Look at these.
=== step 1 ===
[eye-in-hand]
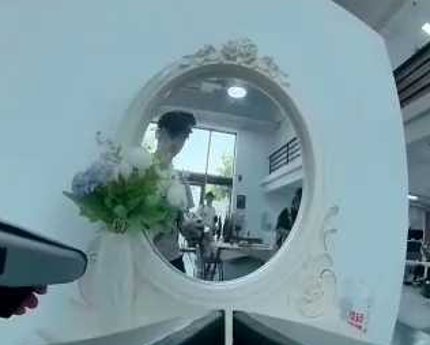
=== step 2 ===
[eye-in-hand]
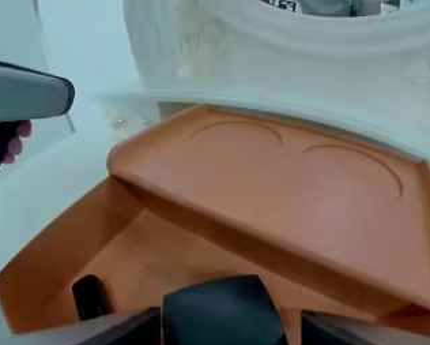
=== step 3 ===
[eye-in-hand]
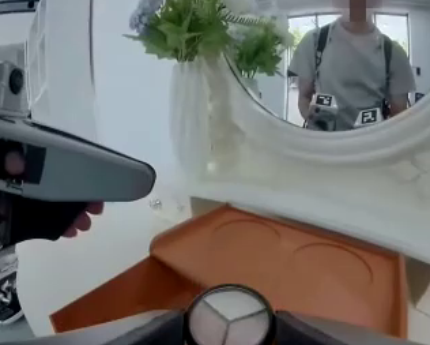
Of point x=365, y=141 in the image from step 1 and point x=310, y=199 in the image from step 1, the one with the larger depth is point x=365, y=141 in the image from step 1.
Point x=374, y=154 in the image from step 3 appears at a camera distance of 25.0 centimeters.
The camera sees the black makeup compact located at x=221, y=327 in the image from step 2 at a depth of 8.7 centimeters.
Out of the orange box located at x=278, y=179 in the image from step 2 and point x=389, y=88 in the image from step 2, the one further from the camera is point x=389, y=88 in the image from step 2.
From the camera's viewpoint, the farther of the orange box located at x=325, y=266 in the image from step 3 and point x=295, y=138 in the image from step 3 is point x=295, y=138 in the image from step 3.
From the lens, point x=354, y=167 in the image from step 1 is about 52.9 centimeters away.
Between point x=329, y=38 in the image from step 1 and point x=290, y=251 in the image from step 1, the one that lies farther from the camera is point x=329, y=38 in the image from step 1.
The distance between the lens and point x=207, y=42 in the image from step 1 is 56.0 centimeters.
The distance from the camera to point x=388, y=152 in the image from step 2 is 15.4 centimeters.
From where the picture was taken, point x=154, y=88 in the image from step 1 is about 51.4 centimeters away.
